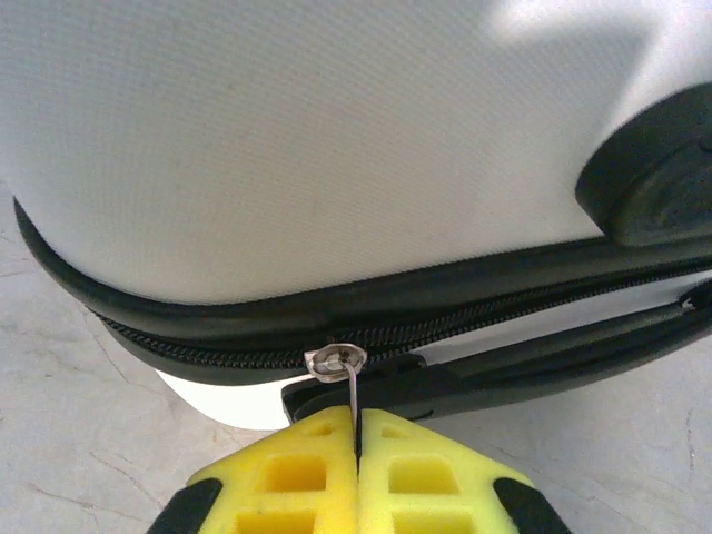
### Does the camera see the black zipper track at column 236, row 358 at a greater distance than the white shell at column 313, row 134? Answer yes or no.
yes

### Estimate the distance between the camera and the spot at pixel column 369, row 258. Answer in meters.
about 0.085 m

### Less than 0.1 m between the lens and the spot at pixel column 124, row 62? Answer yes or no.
yes

